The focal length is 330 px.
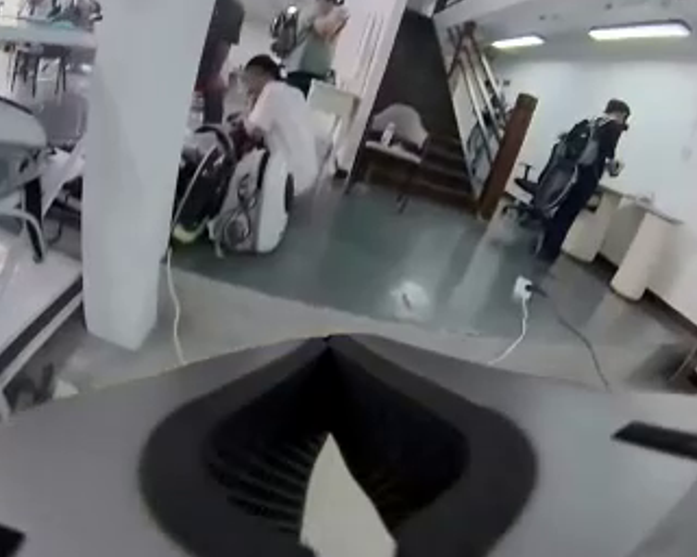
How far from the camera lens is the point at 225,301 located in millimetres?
1143

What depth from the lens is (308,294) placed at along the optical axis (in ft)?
4.03

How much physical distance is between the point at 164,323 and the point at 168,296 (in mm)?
129

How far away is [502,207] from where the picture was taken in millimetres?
3619

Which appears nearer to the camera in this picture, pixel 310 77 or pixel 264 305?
pixel 264 305

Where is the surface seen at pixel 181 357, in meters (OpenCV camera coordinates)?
(-0.574, 0.306, 1.116)

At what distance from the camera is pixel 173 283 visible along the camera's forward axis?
3.571ft

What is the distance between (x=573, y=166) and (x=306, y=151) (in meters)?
2.06

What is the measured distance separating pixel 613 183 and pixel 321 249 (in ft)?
9.20

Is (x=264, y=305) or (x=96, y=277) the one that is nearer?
(x=96, y=277)

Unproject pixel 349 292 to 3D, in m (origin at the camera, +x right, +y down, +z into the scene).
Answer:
(0.005, 0.057, 1.339)

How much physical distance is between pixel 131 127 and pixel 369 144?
179.2cm

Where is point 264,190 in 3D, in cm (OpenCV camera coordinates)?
(-31.4, -32.2, 117.6)

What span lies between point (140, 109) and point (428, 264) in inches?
60.20

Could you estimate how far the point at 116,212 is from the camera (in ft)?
2.56

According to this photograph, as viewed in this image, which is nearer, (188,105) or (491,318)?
(188,105)

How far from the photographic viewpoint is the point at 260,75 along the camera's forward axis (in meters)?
1.43

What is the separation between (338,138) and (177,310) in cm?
209.8

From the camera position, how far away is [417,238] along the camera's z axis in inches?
81.11

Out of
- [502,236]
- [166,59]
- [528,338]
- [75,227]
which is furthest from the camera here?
[502,236]

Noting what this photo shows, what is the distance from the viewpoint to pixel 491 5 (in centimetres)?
300.1

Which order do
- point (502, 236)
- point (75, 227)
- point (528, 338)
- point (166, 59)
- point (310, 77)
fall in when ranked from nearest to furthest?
point (166, 59) < point (75, 227) < point (528, 338) < point (310, 77) < point (502, 236)

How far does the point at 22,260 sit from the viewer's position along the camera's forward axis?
2.876ft
